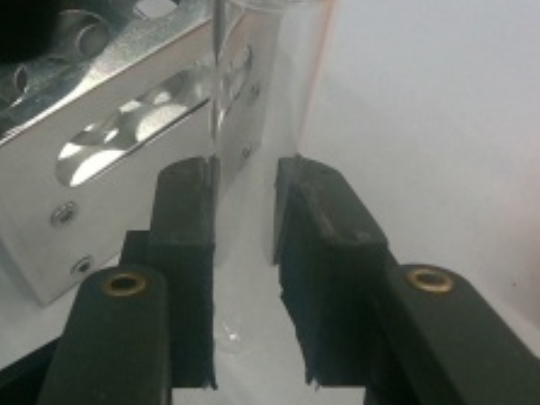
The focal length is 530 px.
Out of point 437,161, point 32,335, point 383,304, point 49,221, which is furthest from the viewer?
point 437,161

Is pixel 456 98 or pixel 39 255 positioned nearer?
pixel 39 255

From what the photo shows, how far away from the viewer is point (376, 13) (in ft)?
0.835

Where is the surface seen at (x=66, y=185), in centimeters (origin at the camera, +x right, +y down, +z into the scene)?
(-5.2, -0.4, 12.9)

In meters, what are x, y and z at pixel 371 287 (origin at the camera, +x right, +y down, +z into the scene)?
(0.015, 0.013, 0.081)

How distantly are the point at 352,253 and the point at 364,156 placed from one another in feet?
0.435

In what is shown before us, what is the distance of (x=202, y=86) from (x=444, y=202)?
10.1 centimetres

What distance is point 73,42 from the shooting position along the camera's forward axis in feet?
0.397

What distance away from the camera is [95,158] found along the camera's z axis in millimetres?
134

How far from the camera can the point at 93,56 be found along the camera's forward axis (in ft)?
0.390

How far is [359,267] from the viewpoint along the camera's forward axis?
0.080 m

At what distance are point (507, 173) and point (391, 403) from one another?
15.7 centimetres

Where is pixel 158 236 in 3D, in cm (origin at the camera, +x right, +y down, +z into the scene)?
(-1.7, 0.5, 7.9)

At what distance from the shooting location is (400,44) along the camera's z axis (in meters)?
0.244

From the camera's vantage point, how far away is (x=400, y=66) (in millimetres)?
236

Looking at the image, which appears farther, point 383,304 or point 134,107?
point 134,107

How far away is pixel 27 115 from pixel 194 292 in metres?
0.060

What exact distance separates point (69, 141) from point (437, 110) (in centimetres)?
15.4

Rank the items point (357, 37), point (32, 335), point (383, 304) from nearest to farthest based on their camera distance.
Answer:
point (383, 304) → point (32, 335) → point (357, 37)

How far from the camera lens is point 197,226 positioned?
3.17 inches

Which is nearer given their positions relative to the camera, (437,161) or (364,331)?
(364,331)

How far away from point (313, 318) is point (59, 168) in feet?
0.253

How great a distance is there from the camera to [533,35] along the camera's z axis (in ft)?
0.842
